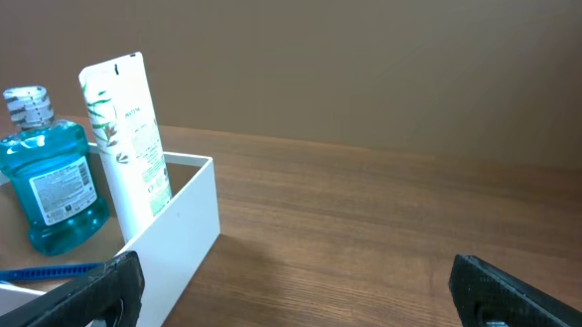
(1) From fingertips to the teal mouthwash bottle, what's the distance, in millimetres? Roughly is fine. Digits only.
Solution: 329
